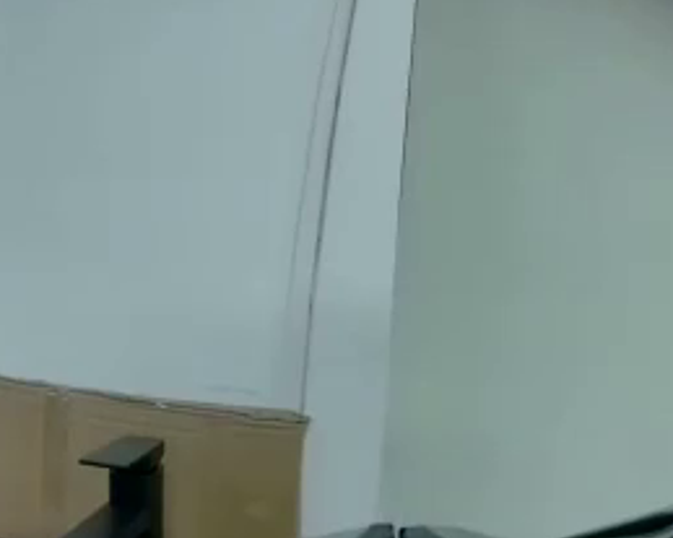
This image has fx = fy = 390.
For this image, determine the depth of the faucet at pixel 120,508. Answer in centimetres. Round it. The camera is 30 centimetres from the faucet at pixel 120,508.
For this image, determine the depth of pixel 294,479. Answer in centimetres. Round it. The camera is 41 centimetres from pixel 294,479.
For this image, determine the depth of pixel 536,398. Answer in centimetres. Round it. The camera is 67 centimetres from pixel 536,398.
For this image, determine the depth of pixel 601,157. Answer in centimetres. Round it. The camera is 83 centimetres from pixel 601,157.
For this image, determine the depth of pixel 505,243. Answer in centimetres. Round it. The camera is 75 centimetres from pixel 505,243.
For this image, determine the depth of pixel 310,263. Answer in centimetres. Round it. The camera is 50 centimetres from pixel 310,263.
